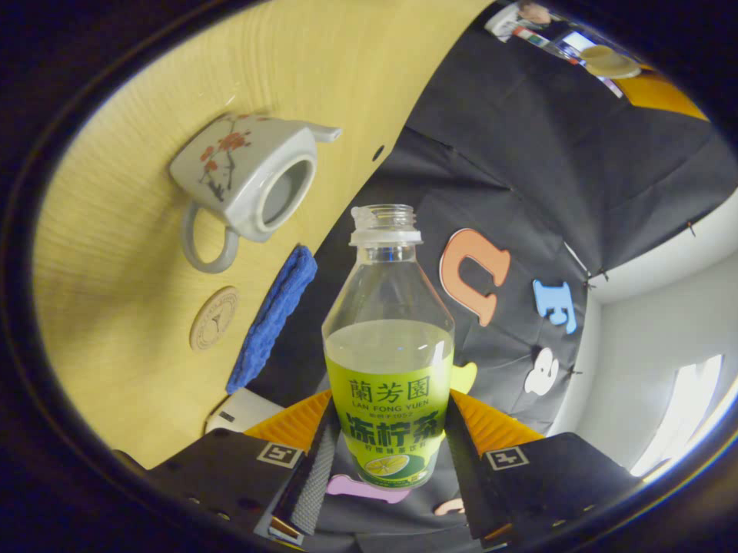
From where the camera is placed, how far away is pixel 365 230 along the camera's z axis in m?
0.109

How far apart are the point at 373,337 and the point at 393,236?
4.9cm

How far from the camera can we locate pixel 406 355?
0.302 feet

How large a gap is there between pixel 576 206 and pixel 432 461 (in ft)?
4.039

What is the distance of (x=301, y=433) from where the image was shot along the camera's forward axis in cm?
8.4

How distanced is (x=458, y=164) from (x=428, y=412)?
1.086 metres

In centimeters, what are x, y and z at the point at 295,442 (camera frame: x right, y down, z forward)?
(-3.3, 7.6, 7.6)

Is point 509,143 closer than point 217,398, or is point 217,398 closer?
point 217,398

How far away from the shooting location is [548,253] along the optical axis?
101.0cm

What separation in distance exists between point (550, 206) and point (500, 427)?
4.099 feet

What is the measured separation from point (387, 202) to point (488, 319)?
593mm

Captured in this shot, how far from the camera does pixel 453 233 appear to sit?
0.842m

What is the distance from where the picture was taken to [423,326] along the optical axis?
0.321ft

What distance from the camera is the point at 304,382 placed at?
58.4 centimetres

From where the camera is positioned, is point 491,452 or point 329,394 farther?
point 329,394

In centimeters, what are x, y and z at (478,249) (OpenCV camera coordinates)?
(41.5, -12.1, 87.0)

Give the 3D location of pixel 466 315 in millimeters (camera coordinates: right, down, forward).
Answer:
(328, 150, 782)

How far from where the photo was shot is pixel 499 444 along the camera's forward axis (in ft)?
0.213

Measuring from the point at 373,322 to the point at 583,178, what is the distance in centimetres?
105.9

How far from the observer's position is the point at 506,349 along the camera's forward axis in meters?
0.801

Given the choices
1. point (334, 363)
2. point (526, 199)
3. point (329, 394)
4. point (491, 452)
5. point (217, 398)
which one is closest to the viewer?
point (491, 452)

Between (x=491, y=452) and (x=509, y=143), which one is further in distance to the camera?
(x=509, y=143)

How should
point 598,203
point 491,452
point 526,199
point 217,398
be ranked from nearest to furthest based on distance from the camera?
point 491,452 < point 217,398 < point 598,203 < point 526,199
